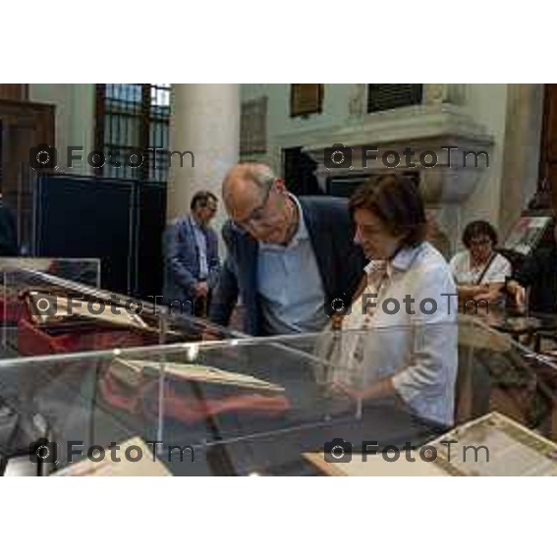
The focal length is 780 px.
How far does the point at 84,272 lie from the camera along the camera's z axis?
318 cm

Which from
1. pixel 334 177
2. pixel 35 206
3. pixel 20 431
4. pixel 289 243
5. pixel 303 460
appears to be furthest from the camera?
pixel 334 177

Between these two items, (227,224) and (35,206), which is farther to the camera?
(35,206)

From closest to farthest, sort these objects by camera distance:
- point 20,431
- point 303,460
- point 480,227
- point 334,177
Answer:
point 303,460 < point 20,431 < point 480,227 < point 334,177

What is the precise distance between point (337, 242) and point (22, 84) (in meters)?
7.34

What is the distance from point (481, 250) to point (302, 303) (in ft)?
6.89

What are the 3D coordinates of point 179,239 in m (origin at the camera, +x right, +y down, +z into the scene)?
(-0.59, -0.23, 4.67)

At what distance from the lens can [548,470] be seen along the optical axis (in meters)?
1.27

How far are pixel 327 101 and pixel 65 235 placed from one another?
11.2ft

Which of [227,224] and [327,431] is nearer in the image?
[327,431]

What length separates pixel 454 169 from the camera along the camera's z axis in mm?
6095

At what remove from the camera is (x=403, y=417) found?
1.50m

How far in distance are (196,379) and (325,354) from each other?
0.88 ft

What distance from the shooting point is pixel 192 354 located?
4.75 feet

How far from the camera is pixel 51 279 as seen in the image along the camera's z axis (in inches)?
107

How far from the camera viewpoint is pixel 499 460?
131cm

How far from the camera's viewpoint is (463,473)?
1.26 m

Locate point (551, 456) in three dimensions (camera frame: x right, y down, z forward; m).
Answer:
(0.46, 0.30, 1.32)

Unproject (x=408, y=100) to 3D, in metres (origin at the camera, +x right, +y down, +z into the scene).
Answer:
(1.12, -1.53, 6.76)

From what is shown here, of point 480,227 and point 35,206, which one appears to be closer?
point 480,227

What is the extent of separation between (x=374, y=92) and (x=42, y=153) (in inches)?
156

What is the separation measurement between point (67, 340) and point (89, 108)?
774 centimetres

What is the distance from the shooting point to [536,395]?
5.08 feet
